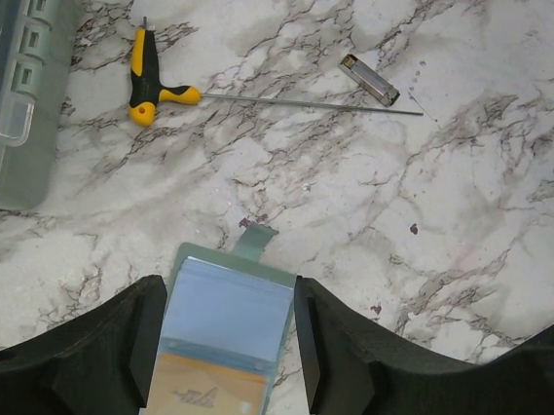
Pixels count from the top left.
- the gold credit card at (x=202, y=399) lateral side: Left
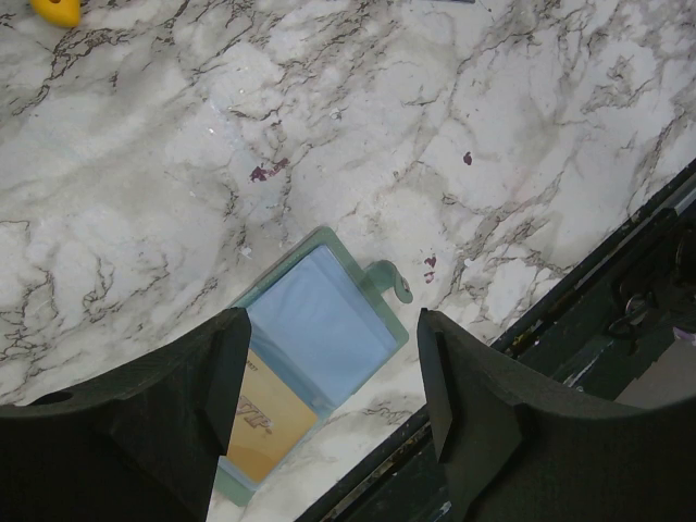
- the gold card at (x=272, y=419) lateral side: Left
